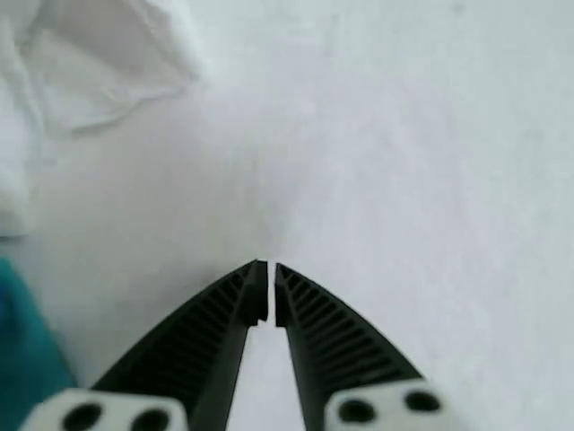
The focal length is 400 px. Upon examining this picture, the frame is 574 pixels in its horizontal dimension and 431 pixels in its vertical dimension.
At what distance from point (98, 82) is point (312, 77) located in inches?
2.90

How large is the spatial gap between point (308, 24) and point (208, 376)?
12.5 cm

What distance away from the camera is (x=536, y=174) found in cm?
14.6

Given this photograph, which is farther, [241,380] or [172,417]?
[241,380]

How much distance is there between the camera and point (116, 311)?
0.475ft

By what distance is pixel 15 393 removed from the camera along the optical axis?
13.3 cm

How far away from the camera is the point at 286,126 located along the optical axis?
148 mm

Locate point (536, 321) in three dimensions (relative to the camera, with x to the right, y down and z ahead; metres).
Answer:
(0.088, 0.037, 0.144)

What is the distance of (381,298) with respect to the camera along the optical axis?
144 millimetres

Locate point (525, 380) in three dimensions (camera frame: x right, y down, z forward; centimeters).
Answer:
(8.4, 5.8, 14.3)

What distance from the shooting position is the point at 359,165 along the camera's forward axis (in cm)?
14.7

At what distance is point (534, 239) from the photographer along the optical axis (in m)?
0.145

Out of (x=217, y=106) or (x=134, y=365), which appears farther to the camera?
(x=217, y=106)

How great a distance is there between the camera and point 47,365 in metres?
0.136

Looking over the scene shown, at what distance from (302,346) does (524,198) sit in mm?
104

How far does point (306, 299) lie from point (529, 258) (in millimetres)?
88
